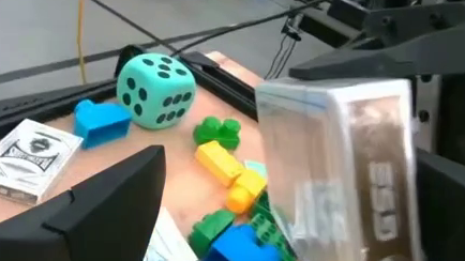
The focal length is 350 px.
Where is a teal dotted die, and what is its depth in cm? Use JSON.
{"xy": [156, 83], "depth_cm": 44.7}
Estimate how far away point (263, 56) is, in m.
3.274
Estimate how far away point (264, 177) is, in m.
0.478
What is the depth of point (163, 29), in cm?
304.5
